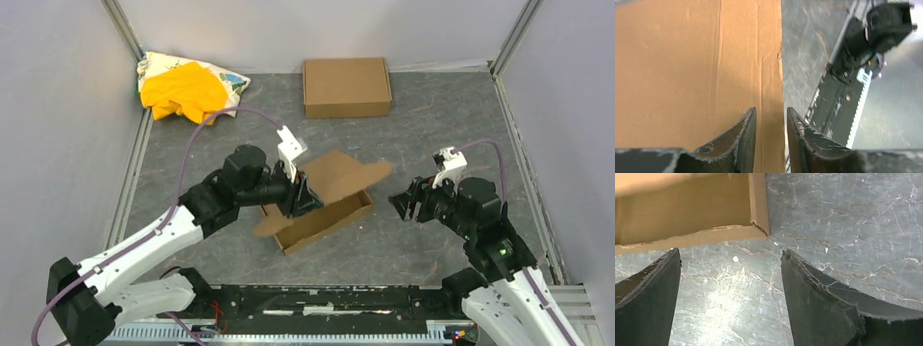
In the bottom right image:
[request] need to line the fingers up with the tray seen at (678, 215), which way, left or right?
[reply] Left.
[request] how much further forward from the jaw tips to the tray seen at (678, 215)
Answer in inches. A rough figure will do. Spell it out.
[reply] Seven inches.
